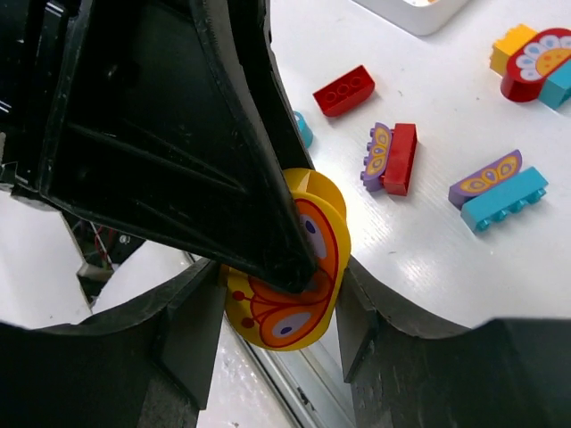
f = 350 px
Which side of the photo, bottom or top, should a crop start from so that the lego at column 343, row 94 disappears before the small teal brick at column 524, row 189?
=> top
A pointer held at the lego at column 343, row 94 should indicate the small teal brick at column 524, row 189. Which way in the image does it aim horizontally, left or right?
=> right
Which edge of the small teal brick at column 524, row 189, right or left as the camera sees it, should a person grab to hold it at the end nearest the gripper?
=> left
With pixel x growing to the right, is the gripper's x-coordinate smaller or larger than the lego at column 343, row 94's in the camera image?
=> smaller
